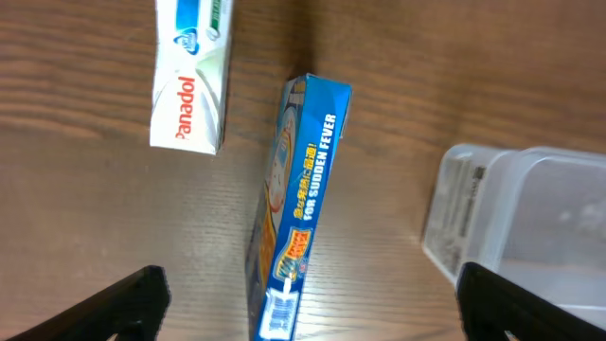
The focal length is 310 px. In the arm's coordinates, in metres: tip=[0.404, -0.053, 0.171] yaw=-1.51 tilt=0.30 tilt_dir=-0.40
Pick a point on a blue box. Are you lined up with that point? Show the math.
Blue box: at (312, 117)
Spot straight below the gripper: (285, 208)
Offset right in the image ≈ 0.014 m
Offset up in the image ≈ 0.048 m
Image right, in the arm's axes = (cos(yaw), sin(yaw)) = (cos(-1.51), sin(-1.51)) = (0.061, -0.998)
Image up, in the arm's axes = (-sin(yaw), cos(yaw)) = (0.998, 0.061)
Move = offset right · image right + offset up · image up = 0.014 · (0.061, -0.998) + 0.048 · (0.998, 0.061) = (0.049, -0.011) m
Goal = tip + move = (0.404, -0.053) + (0.049, -0.011) = (0.453, -0.064) m
Distance to move = √(0.049² + (-0.011)²) = 0.050 m
Lined up (within 0.02 m)? 0.050 ≥ 0.02, so no
